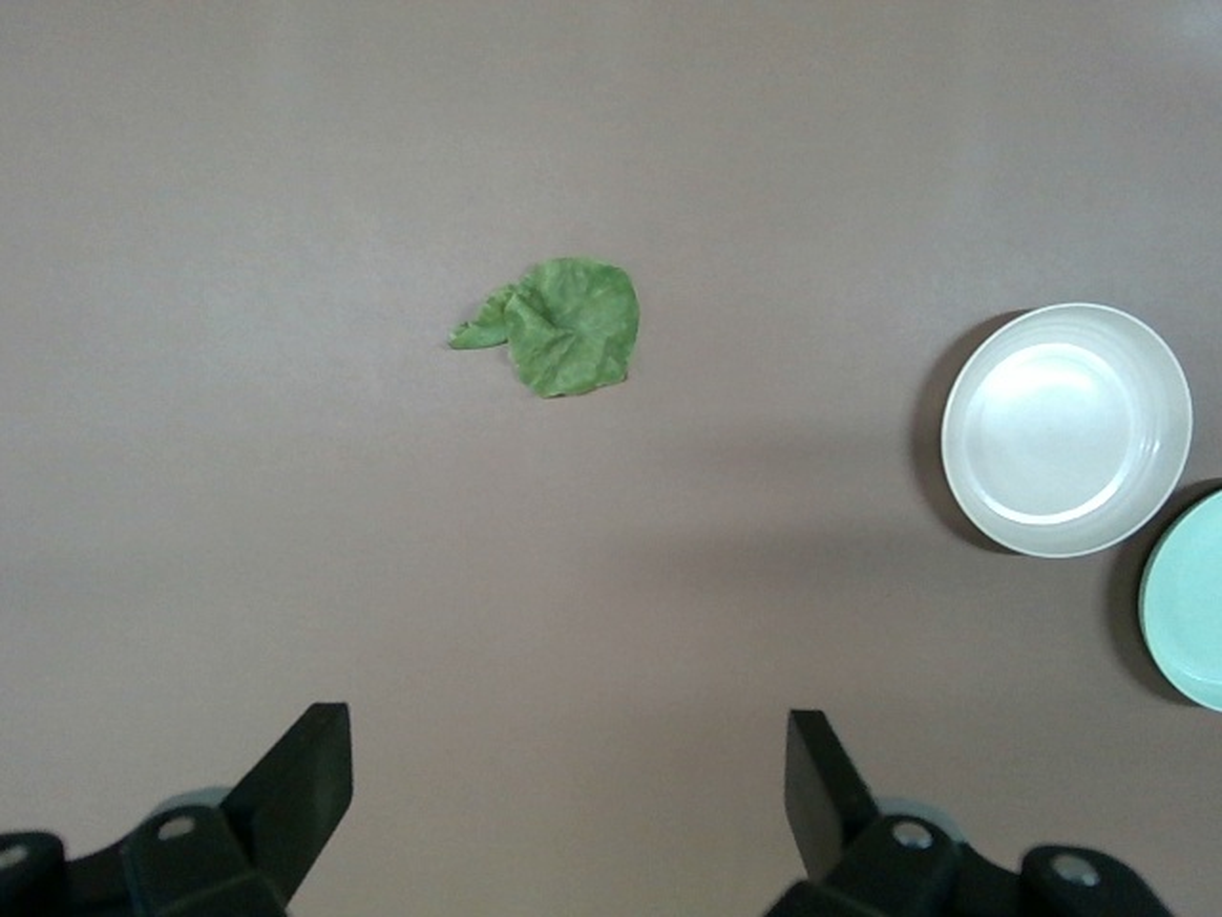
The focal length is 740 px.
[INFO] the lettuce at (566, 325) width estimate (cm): 14
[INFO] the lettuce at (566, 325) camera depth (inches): 22
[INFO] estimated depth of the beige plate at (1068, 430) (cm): 59
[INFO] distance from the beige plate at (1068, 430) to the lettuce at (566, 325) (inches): 16
